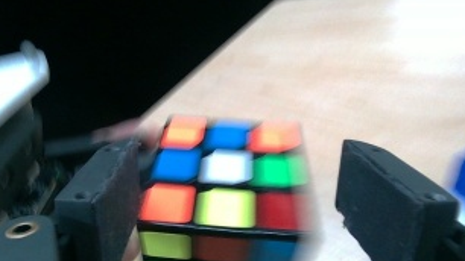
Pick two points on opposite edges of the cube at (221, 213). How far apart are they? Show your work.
Physical size ~ 5.4 cm
Edge pixels: (141, 209), (304, 219)
Apparent size = sqrt((304 - 141)**2 + (219 - 209)**2) = 163 px
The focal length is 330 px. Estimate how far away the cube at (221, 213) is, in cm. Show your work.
Depth = focal length * physical size / apparent size = 330 * 5.4 / 163 = 10.9 cm
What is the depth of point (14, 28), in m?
0.810
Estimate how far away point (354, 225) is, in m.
0.090
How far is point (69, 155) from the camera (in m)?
0.169
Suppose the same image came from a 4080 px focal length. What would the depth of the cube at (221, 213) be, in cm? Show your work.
Depth = focal length * physical size / apparent size = 4080 * 5.4 / 163 = 135.2 cm
